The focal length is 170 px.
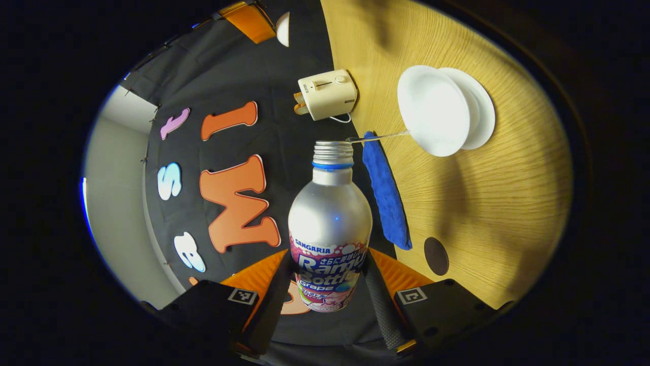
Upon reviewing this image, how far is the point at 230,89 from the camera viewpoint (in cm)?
49.4

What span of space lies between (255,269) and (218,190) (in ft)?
1.90

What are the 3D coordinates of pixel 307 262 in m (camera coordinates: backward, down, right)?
(-0.102, 0.059, -0.011)

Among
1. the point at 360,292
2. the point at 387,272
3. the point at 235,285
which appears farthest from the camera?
the point at 360,292

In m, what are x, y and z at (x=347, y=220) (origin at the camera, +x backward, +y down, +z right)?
(-0.096, 0.023, 0.014)

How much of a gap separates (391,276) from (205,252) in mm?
746

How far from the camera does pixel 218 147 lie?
0.58 m

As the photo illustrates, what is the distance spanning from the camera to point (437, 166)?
0.646 feet

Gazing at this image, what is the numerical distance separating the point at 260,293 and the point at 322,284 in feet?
0.17

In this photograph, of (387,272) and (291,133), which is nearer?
(387,272)

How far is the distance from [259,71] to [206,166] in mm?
514

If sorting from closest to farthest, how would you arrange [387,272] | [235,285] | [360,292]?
1. [235,285]
2. [387,272]
3. [360,292]

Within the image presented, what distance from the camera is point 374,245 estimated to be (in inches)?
20.95

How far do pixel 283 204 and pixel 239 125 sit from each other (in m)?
0.43

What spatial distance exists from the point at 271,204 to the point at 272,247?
0.18 meters

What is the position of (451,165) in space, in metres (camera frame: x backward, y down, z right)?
(-0.164, -0.032, 0.167)

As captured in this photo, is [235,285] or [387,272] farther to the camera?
[387,272]

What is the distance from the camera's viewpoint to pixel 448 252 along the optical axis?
19.4cm

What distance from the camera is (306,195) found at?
104 mm

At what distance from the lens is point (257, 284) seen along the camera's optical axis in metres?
0.08

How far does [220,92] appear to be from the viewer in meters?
0.49

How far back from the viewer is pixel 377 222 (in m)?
0.55
